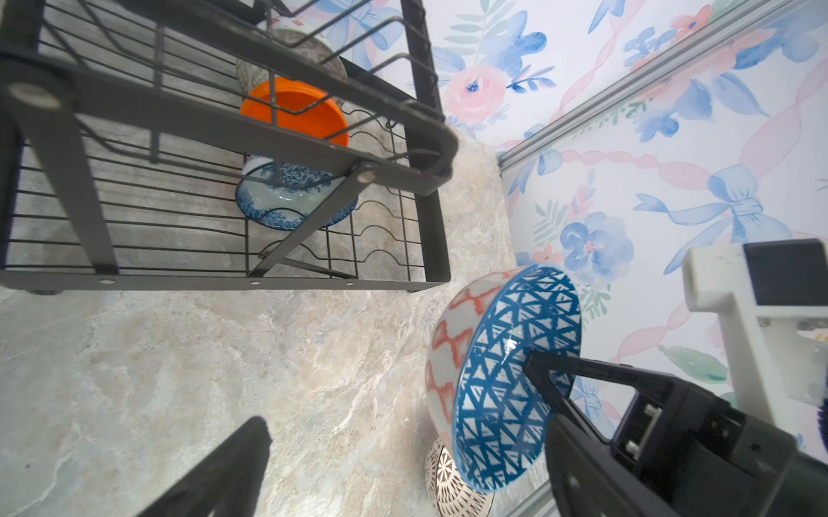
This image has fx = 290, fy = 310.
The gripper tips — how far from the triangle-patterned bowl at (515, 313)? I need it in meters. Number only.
0.134
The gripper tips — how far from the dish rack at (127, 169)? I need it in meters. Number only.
0.342
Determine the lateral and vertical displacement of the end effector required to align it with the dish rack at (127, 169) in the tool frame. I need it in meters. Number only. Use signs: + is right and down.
[-0.257, -0.043]
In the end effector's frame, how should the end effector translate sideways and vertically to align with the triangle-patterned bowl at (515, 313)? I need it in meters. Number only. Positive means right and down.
[0.078, 0.031]
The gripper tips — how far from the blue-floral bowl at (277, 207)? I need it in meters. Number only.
0.302
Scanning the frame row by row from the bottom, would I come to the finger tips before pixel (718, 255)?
yes
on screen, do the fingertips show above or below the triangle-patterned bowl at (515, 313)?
below
